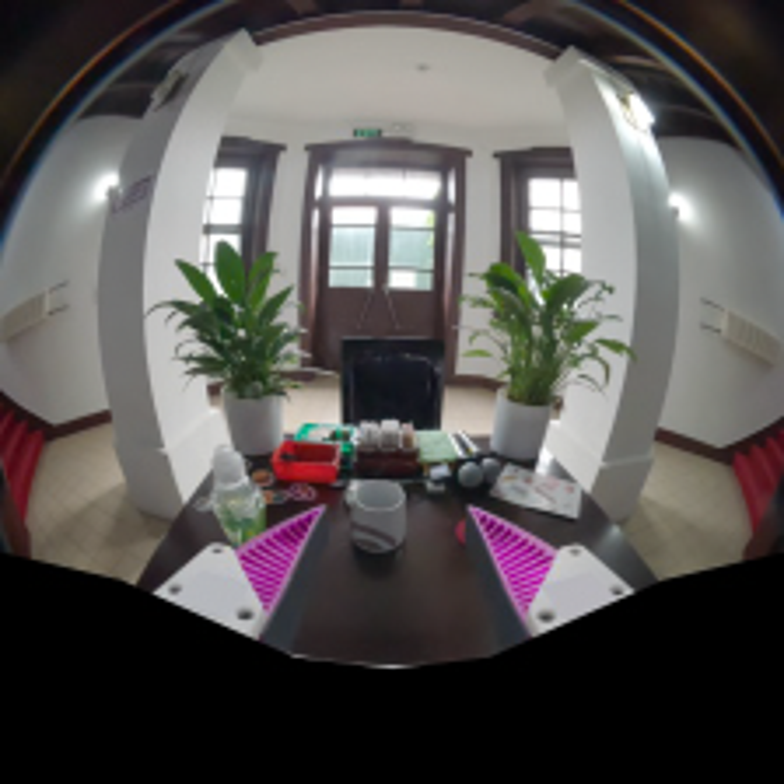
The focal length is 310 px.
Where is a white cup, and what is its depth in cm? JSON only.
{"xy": [376, 519], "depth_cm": 43.5}
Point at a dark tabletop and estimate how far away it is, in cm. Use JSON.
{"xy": [379, 603], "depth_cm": 35.4}
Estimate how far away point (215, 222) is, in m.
2.78
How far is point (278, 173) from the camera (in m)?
2.86
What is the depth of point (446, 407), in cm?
311.9
